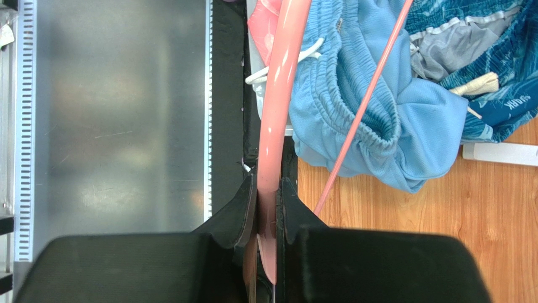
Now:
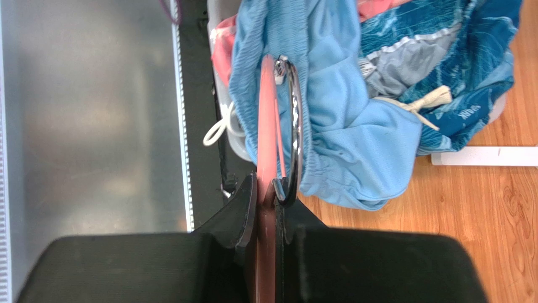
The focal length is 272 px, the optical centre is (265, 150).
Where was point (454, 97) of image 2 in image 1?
[501, 86]
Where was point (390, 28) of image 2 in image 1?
[439, 7]
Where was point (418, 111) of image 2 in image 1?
[462, 96]
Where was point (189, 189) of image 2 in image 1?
[209, 160]
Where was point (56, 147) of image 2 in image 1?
[82, 107]
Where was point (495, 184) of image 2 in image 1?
[527, 184]
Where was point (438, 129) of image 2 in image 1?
[480, 118]
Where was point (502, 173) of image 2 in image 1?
[536, 174]
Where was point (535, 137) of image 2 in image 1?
out of view
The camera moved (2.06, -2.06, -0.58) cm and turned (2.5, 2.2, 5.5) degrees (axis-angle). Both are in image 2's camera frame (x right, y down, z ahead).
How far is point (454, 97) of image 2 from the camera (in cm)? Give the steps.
Same point in image 1: (501, 86)
Lens distortion: small
With the camera's turn undone = (501, 86) rotated by (-2.5, -2.2, -5.5) degrees = (475, 79)
Parallax in x = 475 − 454 = 21 px
Pixels from centre = 475 − 265 = 210 px
Depth = (focal length × move right − pixels from centre × move ahead) / parallax = (272 × 2.06 − 210 × (-0.58)) / 21 = (560.32 − (-121.8)) / 21 = 682.12 / 21 = 32.5 cm
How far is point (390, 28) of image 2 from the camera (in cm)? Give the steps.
Same point in image 1: (439, 7)
Lens distortion: small
With the camera's turn undone = (439, 7) rotated by (-2.5, -2.2, -5.5) degrees = (408, 10)
Parallax in x = 408 − 390 = 18 px
Pixels from centre = 408 − 265 = 143 px
Depth = (focal length × move right − pixels from centre × move ahead) / parallax = (272 × 2.06 − 143 × (-0.58)) / 18 = (560.32 − (-82.94)) / 18 = 643.26 / 18 = 35.7 cm
